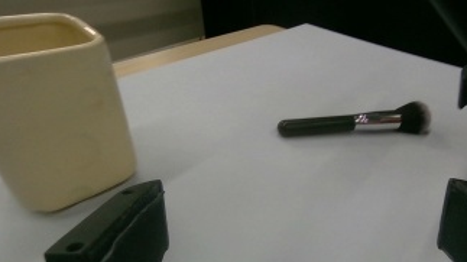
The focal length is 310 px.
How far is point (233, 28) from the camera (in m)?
1.419
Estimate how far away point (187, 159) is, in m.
0.278
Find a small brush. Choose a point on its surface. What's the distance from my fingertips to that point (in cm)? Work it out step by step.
Where the fingertips would meet: pixel (297, 194), depth ≈ 11.4 cm
Small brush: pixel (409, 116), depth ≈ 32.5 cm
Forward = object depth - fingertip depth = 32.5 - 11.4 = 21.1 cm
Right of the fingertips ≈ 13.5 cm
Down from the fingertips ≈ -6.7 cm
Total distance = √(forward² + right² + down²) = √(21.1² + 13.5² + (-6.7)²) = 25.9 cm
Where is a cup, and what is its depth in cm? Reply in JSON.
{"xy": [45, 120], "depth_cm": 18.1}
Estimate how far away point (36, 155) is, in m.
0.188
